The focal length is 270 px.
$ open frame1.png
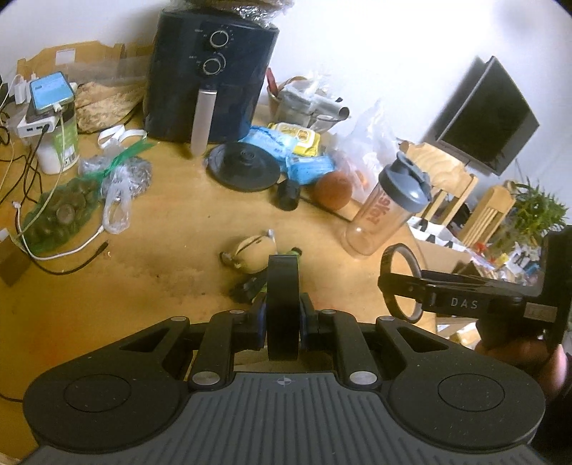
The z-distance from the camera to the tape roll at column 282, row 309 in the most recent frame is 11.9 centimetres.
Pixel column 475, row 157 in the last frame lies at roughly 123.5 centimetres from the camera.
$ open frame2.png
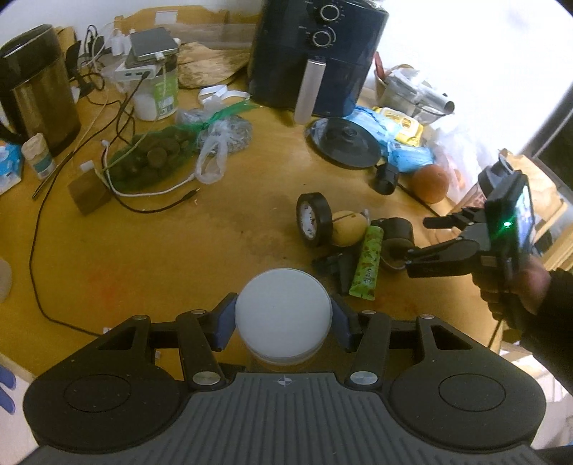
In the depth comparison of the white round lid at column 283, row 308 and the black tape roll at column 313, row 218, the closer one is the white round lid.
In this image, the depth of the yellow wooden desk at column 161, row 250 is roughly 33.0 centimetres.
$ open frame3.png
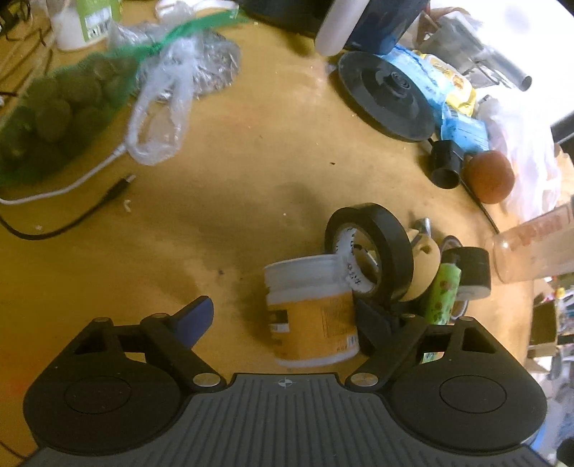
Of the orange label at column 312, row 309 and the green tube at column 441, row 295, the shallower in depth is the orange label.
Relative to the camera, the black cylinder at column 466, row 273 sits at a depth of 19.8 centimetres.
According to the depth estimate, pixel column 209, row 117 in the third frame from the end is 43.1 centimetres from the camera.
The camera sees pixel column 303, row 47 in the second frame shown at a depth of 39.5 centimetres.
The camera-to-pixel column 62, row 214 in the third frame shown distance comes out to 14.9 centimetres.
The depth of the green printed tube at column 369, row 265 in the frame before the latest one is 34.0 centimetres.
